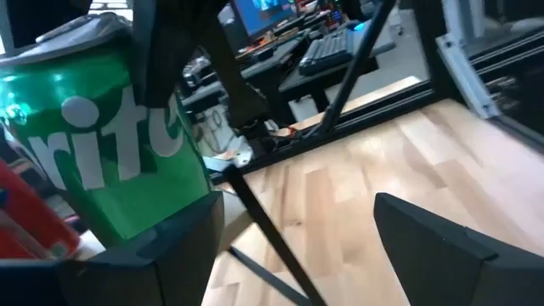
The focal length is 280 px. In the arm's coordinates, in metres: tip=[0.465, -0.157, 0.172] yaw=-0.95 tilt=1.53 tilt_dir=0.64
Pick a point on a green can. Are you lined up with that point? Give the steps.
Green can: at (101, 145)
Spot straight below the gripper: below the image
Error right in the image ≈ -0.061 m
Error up in the image ≈ 0.003 m
Image right, in the arm's axes = (cos(yaw), sin(yaw)) = (cos(-0.95), sin(-0.95)) = (0.582, -0.813)
Image up, in the arm's axes = (-sin(yaw), cos(yaw)) = (0.813, 0.582)
Move = error right * image right + error up * image up = -0.061 * (0.582, -0.813) + 0.003 * (0.813, 0.582) = (-0.033, 0.051) m
Target = tip + move = (0.465, -0.157) + (-0.033, 0.051) = (0.432, -0.106) m
Length of the move = sqrt((-0.033)^2 + 0.051^2) = 0.061 m
Lined up (within 0.02 m)? 0.061 >= 0.02, so no
